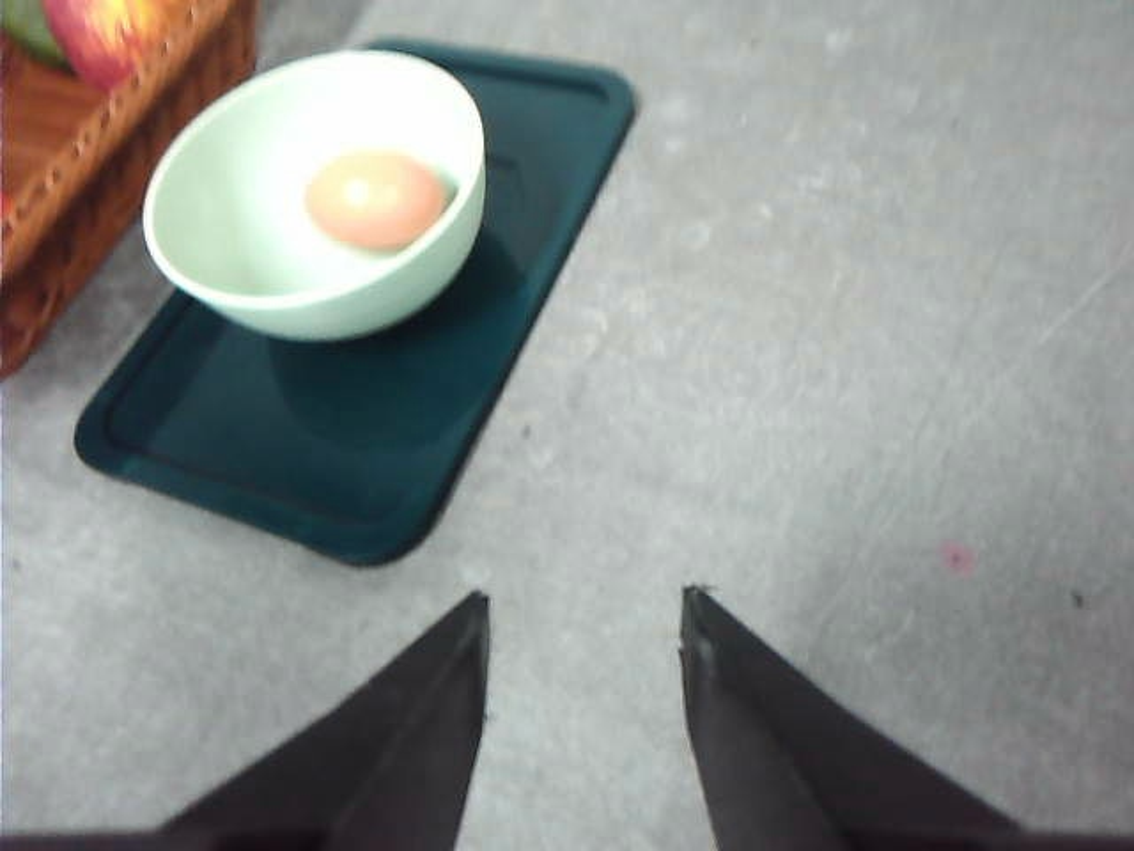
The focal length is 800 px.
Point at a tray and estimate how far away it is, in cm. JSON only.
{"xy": [328, 444], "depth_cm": 31.7}
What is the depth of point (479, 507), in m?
0.30
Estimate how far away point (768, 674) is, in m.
0.10
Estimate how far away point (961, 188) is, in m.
0.34
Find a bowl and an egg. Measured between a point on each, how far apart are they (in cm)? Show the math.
Bowl: pixel (234, 240), depth ≈ 33.7 cm
Egg: pixel (372, 199), depth ≈ 32.6 cm
Offset in the image plane ≈ 6.2 cm
Depth offset = 33.7 - 32.6 = 1.1 cm
Distance = √(offset in the image plane² + depth offset²) = √(6.2² + 1.1²) = 6.3 cm
